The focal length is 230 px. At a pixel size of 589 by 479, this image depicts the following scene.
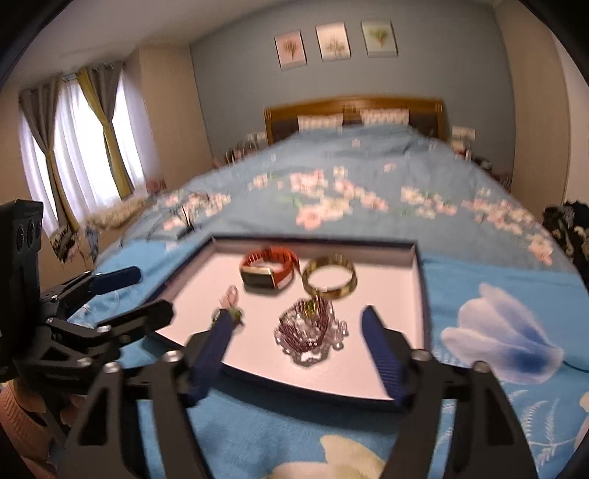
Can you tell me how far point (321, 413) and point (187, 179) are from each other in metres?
2.867

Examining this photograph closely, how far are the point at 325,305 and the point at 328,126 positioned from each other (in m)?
1.993

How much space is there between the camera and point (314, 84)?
1.777m

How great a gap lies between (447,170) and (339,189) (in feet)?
2.103

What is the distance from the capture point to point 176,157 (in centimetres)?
221.7

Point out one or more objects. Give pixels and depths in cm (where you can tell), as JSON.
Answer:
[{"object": "white-lined tray", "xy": [383, 295], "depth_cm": 22.6}, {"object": "orange watch", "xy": [268, 265]}, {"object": "floral bedspread", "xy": [350, 191], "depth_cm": 69.3}, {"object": "green-bead cord", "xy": [235, 313]}, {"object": "small pink-charm ring", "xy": [229, 295]}, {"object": "gold-green bangle", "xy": [329, 279]}]

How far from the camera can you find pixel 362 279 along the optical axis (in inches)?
9.95

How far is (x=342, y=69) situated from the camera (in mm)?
1584

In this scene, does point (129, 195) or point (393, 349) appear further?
point (129, 195)

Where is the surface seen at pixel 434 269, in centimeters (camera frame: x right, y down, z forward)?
(16.8, 1.7, 23.8)

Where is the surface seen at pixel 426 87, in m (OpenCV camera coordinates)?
(1.196, -1.541, 1.383)

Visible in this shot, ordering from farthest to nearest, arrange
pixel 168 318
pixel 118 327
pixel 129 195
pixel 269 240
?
pixel 129 195, pixel 269 240, pixel 168 318, pixel 118 327

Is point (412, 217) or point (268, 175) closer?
point (412, 217)

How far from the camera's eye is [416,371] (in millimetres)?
63

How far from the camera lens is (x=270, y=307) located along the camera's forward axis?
241 mm

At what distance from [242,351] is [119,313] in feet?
0.747

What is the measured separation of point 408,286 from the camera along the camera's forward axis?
0.229 metres

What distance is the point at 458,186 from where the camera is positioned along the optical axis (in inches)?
27.59
